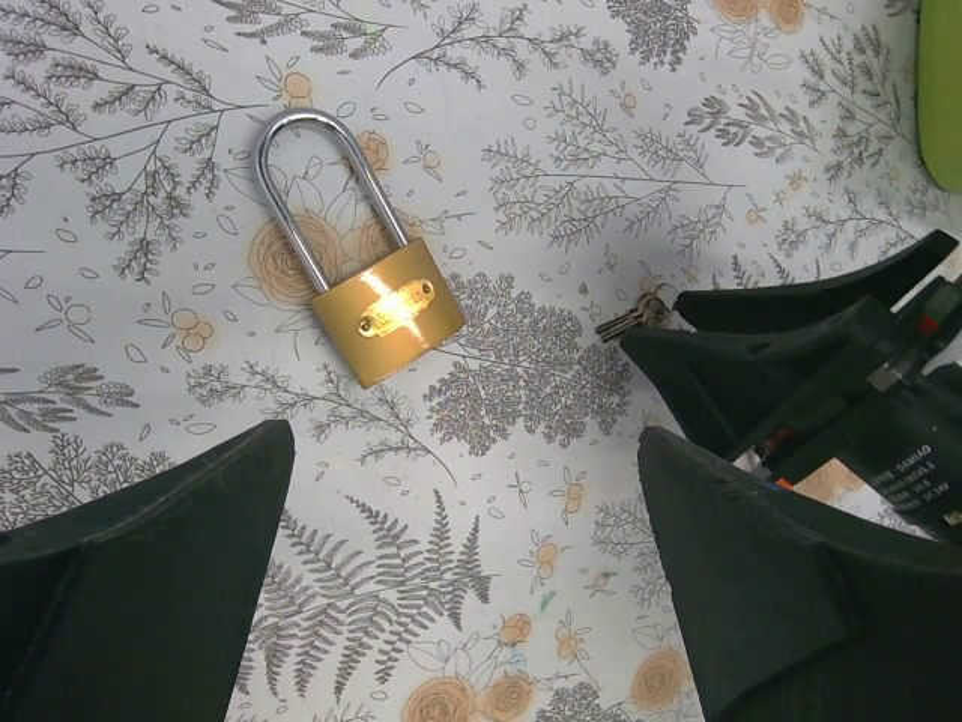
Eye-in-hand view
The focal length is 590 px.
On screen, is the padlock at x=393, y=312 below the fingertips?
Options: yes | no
no
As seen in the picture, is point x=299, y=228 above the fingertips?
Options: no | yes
yes
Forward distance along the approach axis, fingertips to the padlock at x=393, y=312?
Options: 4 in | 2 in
4 in
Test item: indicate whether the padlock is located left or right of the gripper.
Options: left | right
left
